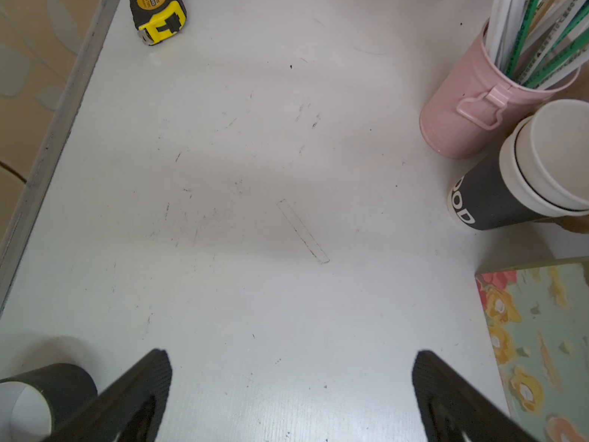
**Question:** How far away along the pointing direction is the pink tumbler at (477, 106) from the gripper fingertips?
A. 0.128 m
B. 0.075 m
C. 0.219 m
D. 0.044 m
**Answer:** C

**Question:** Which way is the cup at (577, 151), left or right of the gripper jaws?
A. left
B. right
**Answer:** B

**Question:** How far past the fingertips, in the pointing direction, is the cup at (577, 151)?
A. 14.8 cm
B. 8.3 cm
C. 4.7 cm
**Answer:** A

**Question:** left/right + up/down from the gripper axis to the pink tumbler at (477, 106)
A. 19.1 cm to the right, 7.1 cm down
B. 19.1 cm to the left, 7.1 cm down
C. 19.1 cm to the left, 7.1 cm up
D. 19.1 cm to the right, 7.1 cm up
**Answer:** D

